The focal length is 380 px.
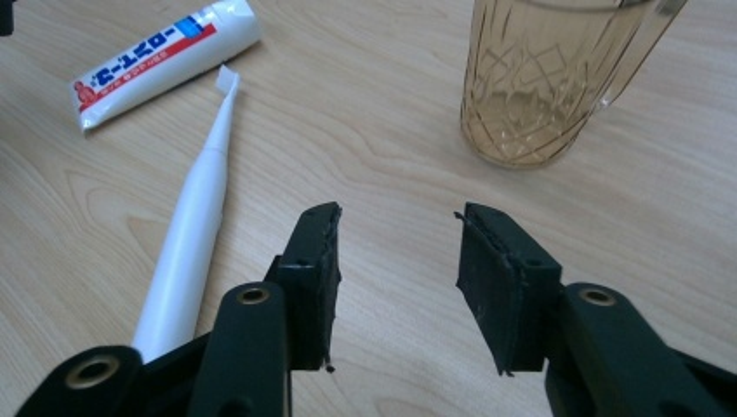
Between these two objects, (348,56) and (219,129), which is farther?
(348,56)

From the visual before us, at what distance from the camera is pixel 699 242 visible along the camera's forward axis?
0.638 ft

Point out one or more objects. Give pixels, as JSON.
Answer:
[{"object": "amber glass mug", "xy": [557, 79]}]

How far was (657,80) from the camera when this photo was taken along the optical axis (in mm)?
261

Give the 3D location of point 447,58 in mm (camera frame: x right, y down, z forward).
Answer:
(62, -116, 291)

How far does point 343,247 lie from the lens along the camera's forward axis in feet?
0.686

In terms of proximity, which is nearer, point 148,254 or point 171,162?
point 148,254

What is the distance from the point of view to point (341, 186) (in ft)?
0.762

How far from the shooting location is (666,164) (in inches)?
8.76

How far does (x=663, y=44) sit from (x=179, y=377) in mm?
367

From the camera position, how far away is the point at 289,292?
0.074 meters

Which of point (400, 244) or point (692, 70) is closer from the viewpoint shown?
point (400, 244)

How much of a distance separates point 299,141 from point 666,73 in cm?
26.1

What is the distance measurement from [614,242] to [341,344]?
151mm

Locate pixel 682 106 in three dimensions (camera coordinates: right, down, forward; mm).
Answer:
(206, -67, 246)

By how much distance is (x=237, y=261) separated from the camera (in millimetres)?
210

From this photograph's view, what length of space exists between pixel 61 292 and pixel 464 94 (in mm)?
256

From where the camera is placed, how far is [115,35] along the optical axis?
0.348 metres
